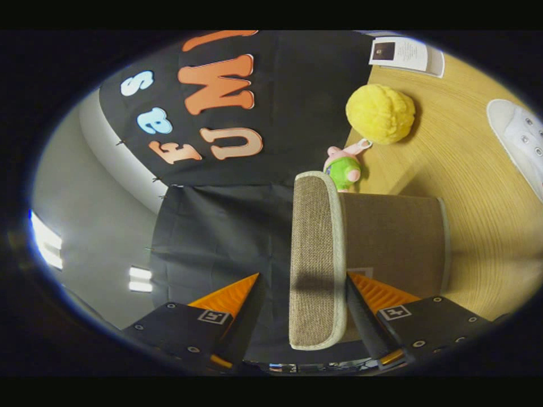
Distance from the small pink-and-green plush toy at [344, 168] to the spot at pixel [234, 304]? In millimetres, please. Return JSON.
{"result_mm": 468}

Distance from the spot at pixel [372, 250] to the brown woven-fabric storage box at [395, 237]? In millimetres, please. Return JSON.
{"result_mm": 32}

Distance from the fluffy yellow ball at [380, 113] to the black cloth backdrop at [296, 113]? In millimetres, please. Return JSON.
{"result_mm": 539}

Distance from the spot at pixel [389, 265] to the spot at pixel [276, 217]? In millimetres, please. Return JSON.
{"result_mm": 1011}

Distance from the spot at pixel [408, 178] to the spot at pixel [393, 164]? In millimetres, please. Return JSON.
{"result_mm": 66}

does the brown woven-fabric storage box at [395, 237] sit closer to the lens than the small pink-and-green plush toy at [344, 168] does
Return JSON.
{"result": true}

